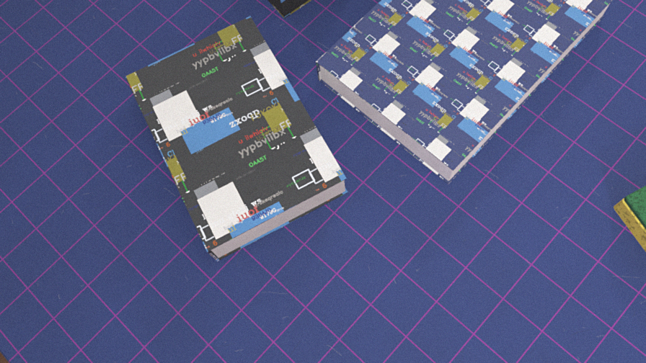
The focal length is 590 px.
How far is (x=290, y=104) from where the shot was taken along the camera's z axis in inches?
20.46

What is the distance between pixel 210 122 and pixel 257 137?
0.045 metres

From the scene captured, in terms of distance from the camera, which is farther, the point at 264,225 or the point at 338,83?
the point at 338,83

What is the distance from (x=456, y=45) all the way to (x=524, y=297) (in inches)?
8.93

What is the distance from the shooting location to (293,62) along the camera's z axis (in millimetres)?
576

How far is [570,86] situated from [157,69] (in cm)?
38.2

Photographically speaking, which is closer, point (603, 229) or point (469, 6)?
point (603, 229)

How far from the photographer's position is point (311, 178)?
1.619 ft

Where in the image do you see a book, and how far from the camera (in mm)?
(236, 138), 512 mm

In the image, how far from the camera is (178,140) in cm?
51.5

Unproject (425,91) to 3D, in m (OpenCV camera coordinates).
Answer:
(0.090, -0.079, 0.517)

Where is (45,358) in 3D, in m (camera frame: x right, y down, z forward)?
(-0.232, 0.148, 0.493)

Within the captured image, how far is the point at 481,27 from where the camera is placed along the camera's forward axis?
1.756 feet

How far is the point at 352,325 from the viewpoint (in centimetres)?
48.4

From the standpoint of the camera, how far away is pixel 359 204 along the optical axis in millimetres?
520

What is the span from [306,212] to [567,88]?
10.51 inches

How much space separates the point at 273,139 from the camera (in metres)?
0.509

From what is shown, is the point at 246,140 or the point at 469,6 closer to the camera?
the point at 246,140
